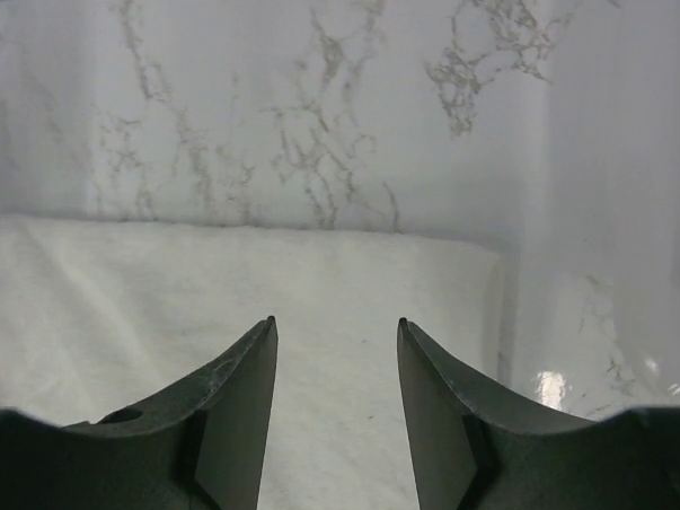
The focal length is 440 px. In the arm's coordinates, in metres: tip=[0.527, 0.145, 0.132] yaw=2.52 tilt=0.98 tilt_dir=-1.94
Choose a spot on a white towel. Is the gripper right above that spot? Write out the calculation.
White towel: pixel (100, 313)
Spot straight below the gripper: (404, 320)
Error right in the image ≈ -0.236 m
Error up in the image ≈ 0.003 m
Image right, in the arm's axes = (cos(yaw), sin(yaw)) = (cos(2.52), sin(2.52)) = (-0.813, 0.582)
Image up, in the arm's axes = (-sin(yaw), cos(yaw)) = (-0.582, -0.813)
Move = error right × image right + error up × image up = -0.236 × (-0.813, 0.582) + 0.003 × (-0.582, -0.813) = (0.190, -0.140) m
Target = tip + move = (0.527, 0.145) + (0.190, -0.140) = (0.717, 0.005) m
Length of the move = √(0.190² + (-0.140)²) = 0.236 m
Lined up (within 0.02 m)? 0.236 ≥ 0.02, so no
